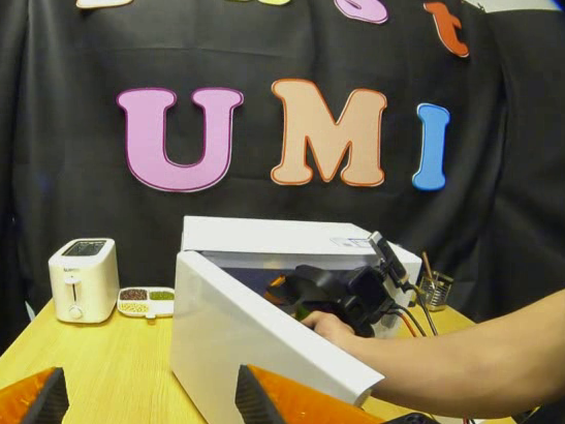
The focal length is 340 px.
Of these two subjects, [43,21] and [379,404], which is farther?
[43,21]

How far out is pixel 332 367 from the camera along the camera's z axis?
20.7cm

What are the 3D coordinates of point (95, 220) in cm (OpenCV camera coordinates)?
(-48.1, 2.4, 75.6)

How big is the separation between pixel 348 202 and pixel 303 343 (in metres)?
0.734

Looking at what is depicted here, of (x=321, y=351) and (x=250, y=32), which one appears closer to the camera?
(x=321, y=351)

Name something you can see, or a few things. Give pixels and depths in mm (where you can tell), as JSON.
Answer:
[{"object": "bare forearm", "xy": [478, 357]}, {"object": "small white toaster", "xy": [83, 278], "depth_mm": 520}, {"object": "white microwave", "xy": [273, 237], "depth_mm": 576}, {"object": "little tray", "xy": [146, 301], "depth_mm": 649}]

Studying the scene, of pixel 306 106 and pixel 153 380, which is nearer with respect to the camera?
pixel 153 380

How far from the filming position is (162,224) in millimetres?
810

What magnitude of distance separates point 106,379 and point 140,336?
0.502 feet

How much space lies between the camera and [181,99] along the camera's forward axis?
0.767 metres

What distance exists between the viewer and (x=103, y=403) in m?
0.337

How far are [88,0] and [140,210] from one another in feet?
2.388

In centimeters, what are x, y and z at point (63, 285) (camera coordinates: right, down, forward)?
(-40.3, 16.2, 50.6)

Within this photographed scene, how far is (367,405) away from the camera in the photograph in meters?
0.454

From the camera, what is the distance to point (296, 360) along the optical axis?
0.227 meters

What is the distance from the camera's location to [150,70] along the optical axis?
732 mm

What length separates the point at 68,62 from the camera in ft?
2.159

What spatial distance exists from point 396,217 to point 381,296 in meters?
0.635
